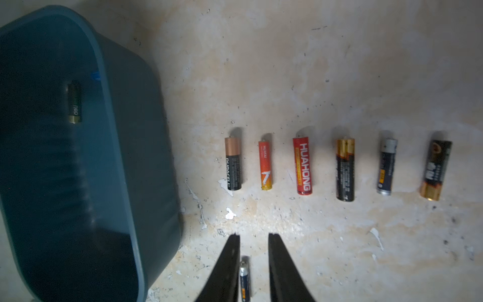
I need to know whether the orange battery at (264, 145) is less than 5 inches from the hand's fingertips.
yep
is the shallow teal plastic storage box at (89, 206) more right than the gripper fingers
nope
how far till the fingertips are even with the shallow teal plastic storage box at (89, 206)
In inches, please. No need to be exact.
4 inches more.
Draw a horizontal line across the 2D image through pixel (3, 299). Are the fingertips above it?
Yep.
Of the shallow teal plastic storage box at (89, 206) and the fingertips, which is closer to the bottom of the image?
The fingertips are closer to the bottom edge than the shallow teal plastic storage box at (89, 206).
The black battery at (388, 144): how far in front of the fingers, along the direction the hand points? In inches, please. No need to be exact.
2 inches forward.
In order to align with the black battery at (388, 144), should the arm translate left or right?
Right!
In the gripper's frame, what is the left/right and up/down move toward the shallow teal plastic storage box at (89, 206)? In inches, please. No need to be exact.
It's 8 inches left and 3 inches down.
